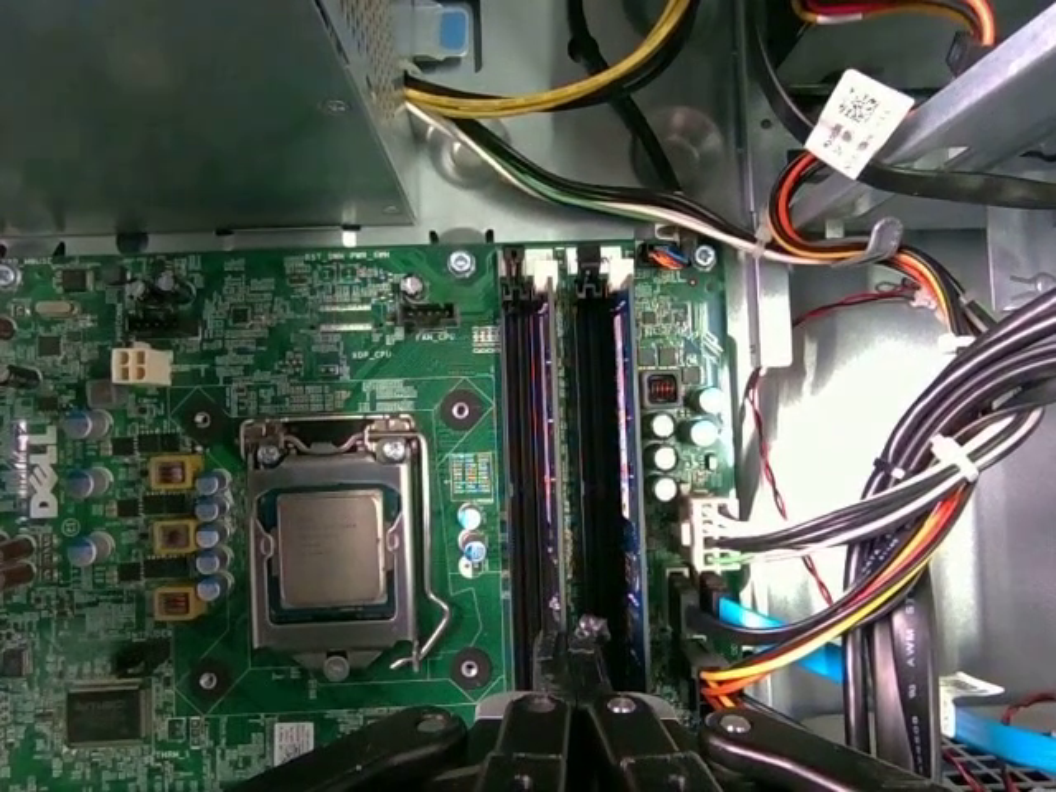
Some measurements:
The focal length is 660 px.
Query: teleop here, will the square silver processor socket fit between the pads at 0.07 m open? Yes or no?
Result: yes
